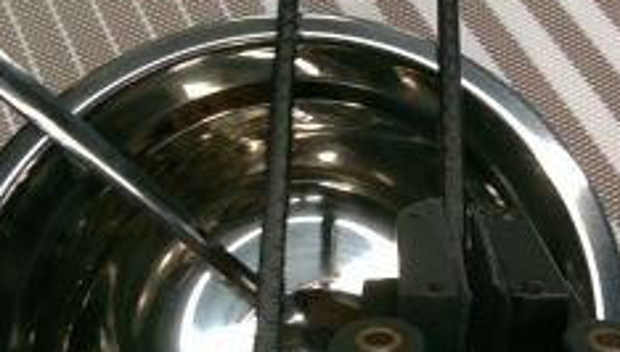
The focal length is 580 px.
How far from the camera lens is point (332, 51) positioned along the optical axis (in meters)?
0.139

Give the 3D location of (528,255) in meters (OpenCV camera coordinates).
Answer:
(0.032, 0.012, 0.080)

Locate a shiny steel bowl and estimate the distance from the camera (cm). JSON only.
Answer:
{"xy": [6, 165], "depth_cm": 13.3}

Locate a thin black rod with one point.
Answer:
(449, 59)

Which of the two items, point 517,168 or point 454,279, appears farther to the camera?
point 517,168

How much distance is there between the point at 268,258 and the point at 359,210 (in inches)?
2.91

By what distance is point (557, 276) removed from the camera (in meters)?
0.074

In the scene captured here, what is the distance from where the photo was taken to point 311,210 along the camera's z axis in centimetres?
16.7

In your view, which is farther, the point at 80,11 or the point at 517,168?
the point at 80,11

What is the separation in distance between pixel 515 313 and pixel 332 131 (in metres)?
0.091

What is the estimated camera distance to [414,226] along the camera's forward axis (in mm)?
91

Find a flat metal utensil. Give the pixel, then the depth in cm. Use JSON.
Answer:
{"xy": [6, 86], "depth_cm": 13.1}

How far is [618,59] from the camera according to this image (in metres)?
0.183

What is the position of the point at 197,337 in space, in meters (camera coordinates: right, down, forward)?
(-0.029, 0.043, 0.158)

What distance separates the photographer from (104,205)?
14.6cm

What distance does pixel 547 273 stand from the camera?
74 mm

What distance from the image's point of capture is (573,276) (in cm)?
11.0

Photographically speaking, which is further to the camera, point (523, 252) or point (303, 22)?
point (303, 22)

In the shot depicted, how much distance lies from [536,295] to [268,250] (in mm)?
43
